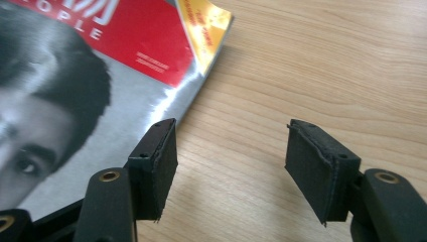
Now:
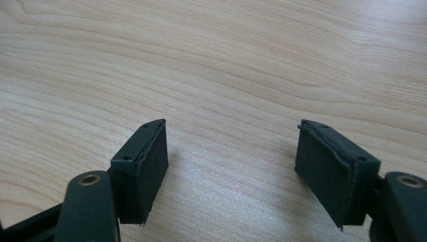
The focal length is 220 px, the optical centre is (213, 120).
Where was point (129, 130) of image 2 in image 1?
hidden
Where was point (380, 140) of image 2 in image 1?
[411, 158]
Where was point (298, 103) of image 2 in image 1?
[326, 120]
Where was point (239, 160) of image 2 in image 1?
[271, 174]
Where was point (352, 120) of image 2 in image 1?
[381, 137]
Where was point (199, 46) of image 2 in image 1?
[231, 66]
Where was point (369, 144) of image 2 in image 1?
[399, 161]
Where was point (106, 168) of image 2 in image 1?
hidden
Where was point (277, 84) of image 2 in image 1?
[305, 101]
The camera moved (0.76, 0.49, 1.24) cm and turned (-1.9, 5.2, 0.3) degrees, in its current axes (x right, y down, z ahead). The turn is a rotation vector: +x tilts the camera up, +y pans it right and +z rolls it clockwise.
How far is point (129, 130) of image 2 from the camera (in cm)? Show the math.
Match in image 1: hidden, so can't triangulate
Depth: about 11.7 cm
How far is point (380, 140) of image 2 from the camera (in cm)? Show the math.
Match in image 1: (411, 158)
Lens distortion: small
With the camera's turn undone = (411, 158) rotated by (1.9, -5.2, -0.3) degrees = (377, 147)
Shift in y = 147 - 140 = 7 px, too small to triangulate
Depth: about 11.2 cm
